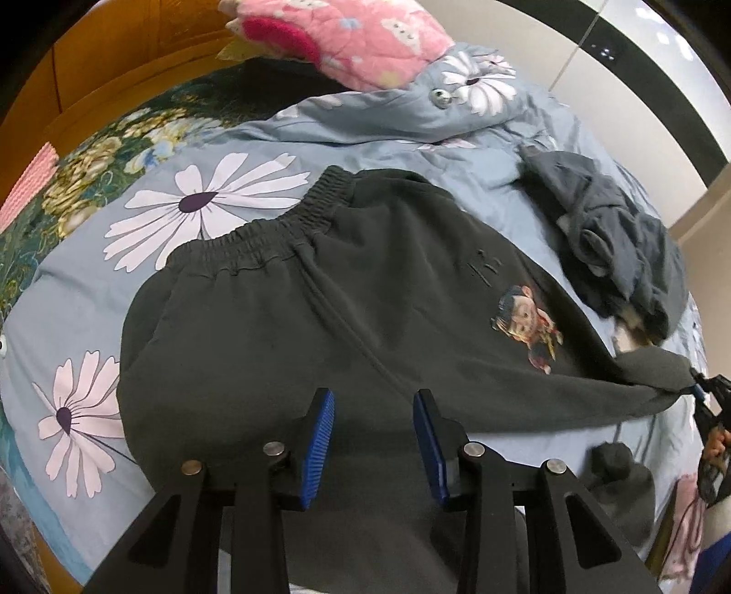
| pixel (604,261) camera depth | 0.274 m |
| pixel (456,479) to pixel (378,350) dist | 0.146 m |
| which nearer pixel (456,479) vs pixel (340,384) | pixel (456,479) |
| nearest to cam (pixel (378,350)|pixel (425,262)) | pixel (378,350) |
| which farther pixel (275,383) vs pixel (508,437) | pixel (508,437) |
| d(pixel (340,384), pixel (604,261)) | 0.367 m |
